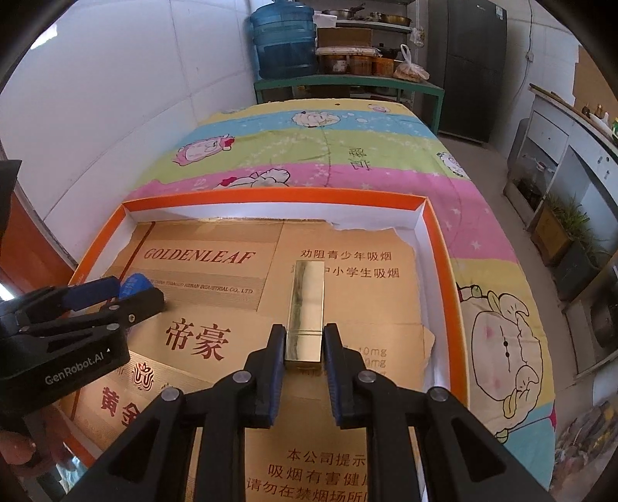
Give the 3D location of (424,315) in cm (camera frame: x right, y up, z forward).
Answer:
(7.3, -2.9, 13.2)

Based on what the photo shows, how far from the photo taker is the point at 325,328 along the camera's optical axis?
4.47 inches

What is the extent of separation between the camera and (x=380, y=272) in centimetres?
15.5

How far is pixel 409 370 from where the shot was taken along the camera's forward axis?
11.5cm

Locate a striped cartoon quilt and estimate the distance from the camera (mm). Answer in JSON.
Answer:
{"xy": [348, 155], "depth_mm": 267}

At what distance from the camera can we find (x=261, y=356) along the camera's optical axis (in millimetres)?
88

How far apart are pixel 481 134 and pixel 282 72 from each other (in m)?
1.807

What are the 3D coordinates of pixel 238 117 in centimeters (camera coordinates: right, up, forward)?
(-15.1, 33.8, 43.2)

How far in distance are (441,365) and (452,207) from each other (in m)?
0.166

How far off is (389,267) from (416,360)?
0.066 m

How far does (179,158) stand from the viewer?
32.1 centimetres

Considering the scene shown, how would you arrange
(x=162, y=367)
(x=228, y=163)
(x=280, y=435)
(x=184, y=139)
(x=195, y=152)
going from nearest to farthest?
1. (x=280, y=435)
2. (x=162, y=367)
3. (x=228, y=163)
4. (x=195, y=152)
5. (x=184, y=139)

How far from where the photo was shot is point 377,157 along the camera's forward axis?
26.1cm

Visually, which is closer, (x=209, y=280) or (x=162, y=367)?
(x=162, y=367)

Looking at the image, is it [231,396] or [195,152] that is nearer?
[231,396]

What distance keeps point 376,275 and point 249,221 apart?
11.3cm

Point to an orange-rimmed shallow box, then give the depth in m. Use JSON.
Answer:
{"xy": [270, 193], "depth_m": 0.177}

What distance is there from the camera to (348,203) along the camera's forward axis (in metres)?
0.172

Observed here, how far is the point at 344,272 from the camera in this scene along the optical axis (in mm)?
158
